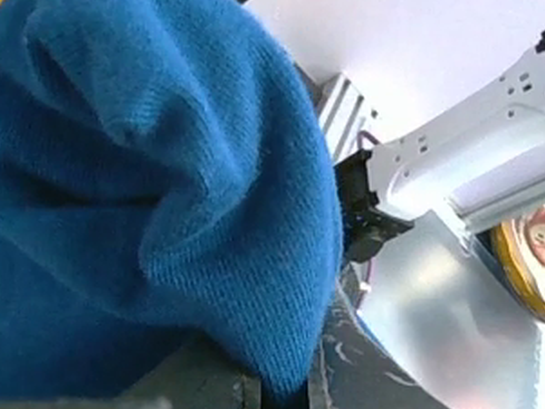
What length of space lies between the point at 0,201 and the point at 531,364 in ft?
3.374

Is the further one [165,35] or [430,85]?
[430,85]

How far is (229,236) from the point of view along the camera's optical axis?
94 mm

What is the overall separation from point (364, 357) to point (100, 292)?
4.1 centimetres

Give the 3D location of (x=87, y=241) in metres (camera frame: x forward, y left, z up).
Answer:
(0.107, 0.028, -0.006)

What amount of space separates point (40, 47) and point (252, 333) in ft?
0.165

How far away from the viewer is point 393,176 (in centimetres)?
62.2

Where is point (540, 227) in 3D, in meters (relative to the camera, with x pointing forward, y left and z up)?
(1.052, -0.404, -0.034)

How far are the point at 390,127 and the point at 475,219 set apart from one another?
0.612ft

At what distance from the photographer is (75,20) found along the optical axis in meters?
0.096

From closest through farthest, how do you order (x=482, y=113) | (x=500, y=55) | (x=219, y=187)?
(x=219, y=187) → (x=482, y=113) → (x=500, y=55)

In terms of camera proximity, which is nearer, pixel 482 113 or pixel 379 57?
pixel 482 113

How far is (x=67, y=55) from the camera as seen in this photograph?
0.315 feet

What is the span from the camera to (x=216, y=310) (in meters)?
0.091

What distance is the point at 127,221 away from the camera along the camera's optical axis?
105 millimetres

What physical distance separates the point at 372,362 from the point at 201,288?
0.079 ft

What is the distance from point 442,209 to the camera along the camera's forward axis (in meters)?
1.019

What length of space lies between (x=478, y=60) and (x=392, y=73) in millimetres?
118

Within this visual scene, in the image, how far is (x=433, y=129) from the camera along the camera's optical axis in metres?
0.596

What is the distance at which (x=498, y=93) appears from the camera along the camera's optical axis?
54.4 centimetres

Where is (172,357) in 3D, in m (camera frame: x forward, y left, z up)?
(0.093, 0.013, -0.020)

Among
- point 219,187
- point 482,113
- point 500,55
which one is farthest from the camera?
point 500,55

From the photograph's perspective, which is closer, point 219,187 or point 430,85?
point 219,187
